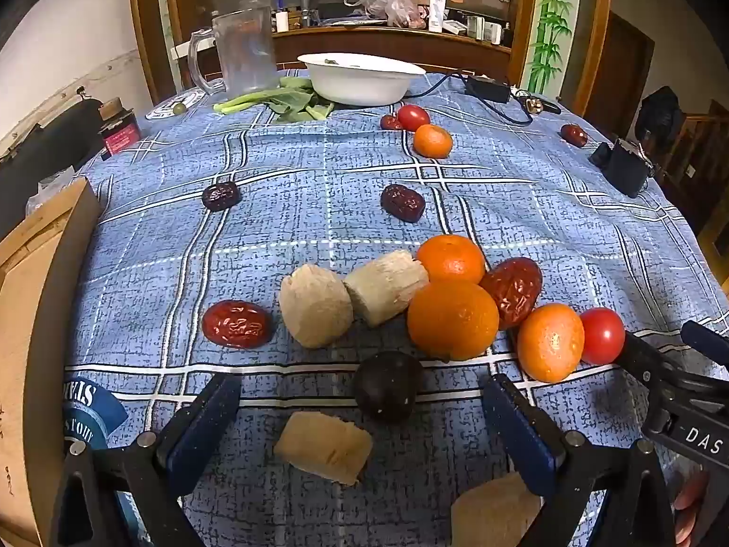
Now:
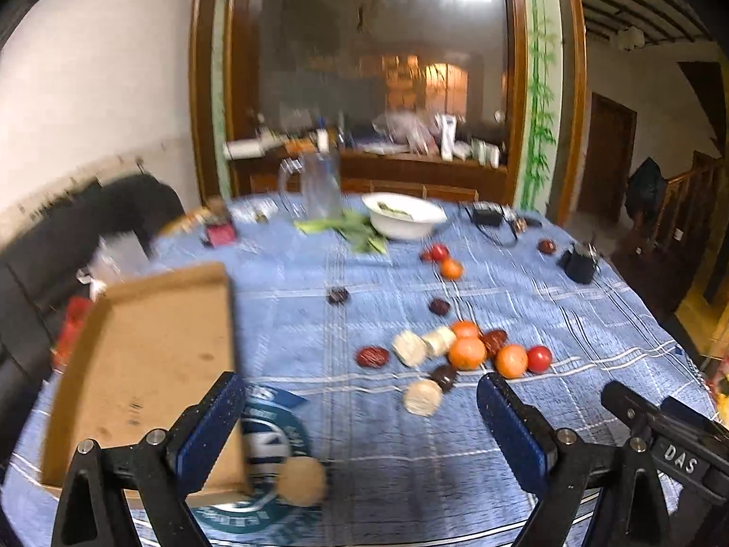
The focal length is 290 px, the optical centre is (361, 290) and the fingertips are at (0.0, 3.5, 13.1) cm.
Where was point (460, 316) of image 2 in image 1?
[445, 224]
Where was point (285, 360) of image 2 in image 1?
[119, 327]
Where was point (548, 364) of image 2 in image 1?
[617, 348]
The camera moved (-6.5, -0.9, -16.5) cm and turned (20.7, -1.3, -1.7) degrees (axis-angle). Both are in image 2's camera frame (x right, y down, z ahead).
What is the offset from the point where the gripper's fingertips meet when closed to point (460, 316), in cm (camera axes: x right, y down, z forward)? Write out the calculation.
Same point in image 1: (445, 224)
Lens distortion: too large to triangulate
Estimated depth ≈ 33.3 cm
Right of the camera ≈ 11.9 cm
Down from the camera ≈ 3.1 cm
Offset = (right, down, depth) - fingertips = (11.9, 3.1, 33.3) - (0.0, 3.5, 13.1) = (11.9, -0.4, 20.2) cm
If I closed now, would that point be between the fingertips? no
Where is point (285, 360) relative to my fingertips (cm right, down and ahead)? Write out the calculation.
Same point in image 1: (119, 327)
Lens distortion: too large to triangulate
Estimated depth ≈ 27.6 cm
Right of the camera ≈ -7.6 cm
Down from the camera ≈ 6.9 cm
Offset = (right, down, depth) - fingertips = (-7.6, 6.9, 27.6) - (0.0, 3.5, 13.1) = (-7.6, 3.4, 14.5) cm
If I closed now, would that point be between the fingertips? no
